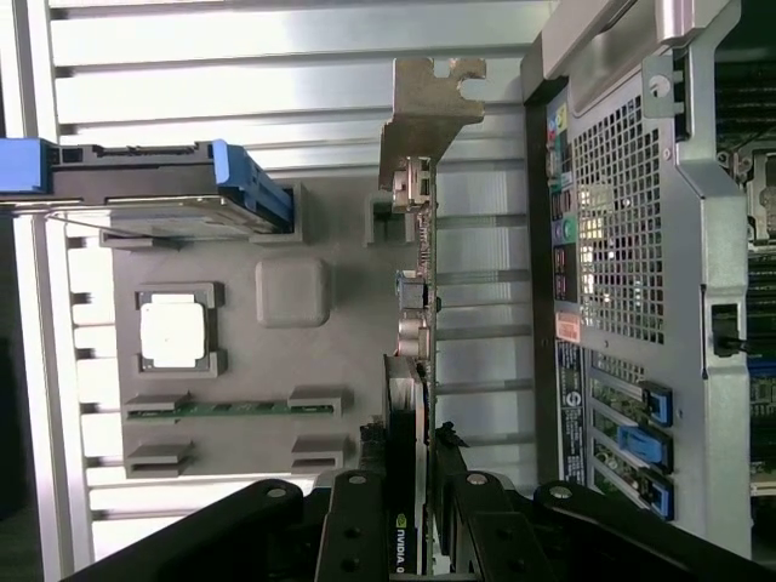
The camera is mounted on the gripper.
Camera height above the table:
0.343 m
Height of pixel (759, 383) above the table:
0.018 m
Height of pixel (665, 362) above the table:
0.143 m
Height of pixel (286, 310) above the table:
0.147 m
